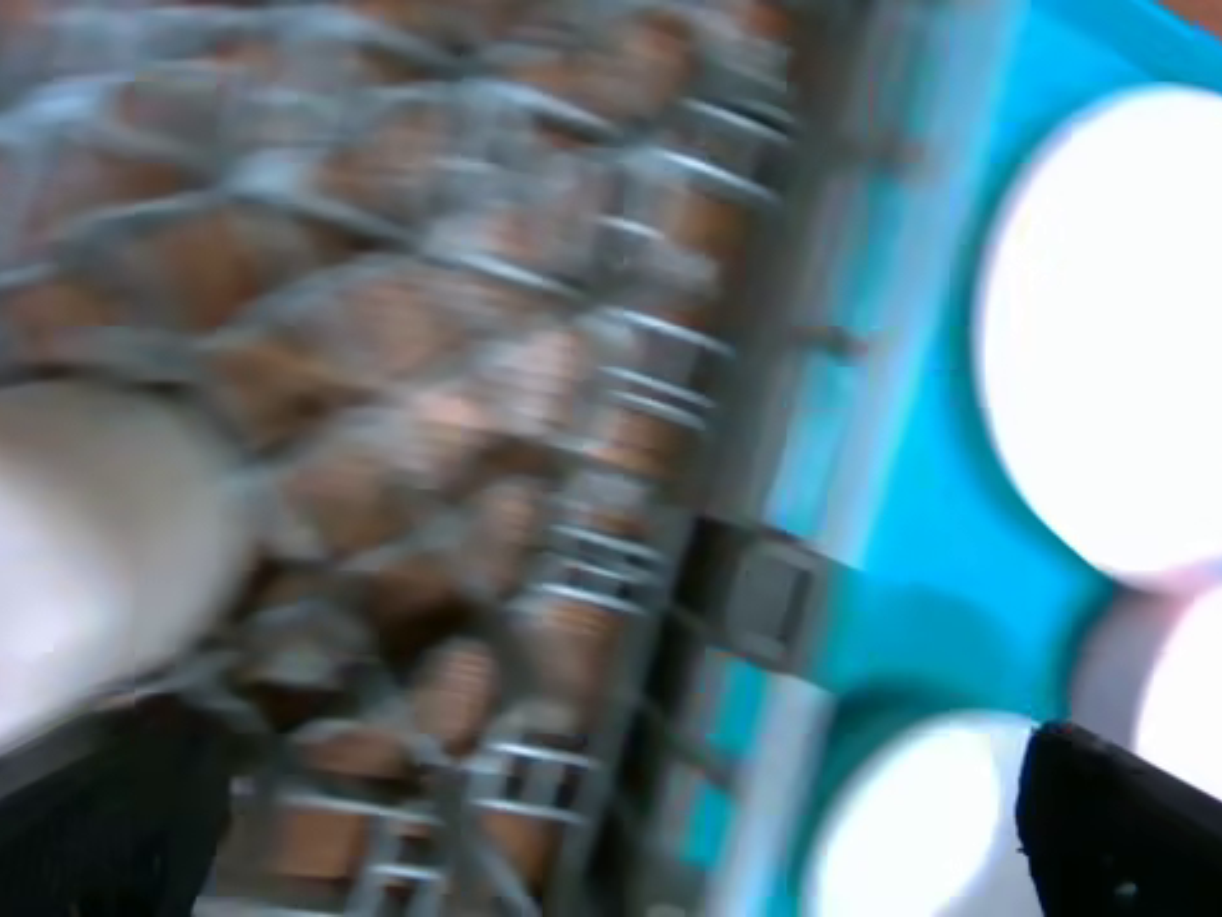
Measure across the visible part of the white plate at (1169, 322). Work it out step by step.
Physical span ≈ 19.7 cm
Edges: (1169, 87), (1169, 587)
Apparent span = 587 - 87 = 500 px
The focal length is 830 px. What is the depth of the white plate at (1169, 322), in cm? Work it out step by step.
Distance = focal length × physical span / apparent span = 830 × 19.7 / 500 = 32.7 cm
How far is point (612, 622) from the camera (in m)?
0.277
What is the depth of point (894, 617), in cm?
31.6
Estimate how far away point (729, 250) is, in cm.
27.5
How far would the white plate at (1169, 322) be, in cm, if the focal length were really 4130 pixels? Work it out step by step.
Distance = focal length × physical span / apparent span = 4130 × 19.7 / 500 = 162.7 cm
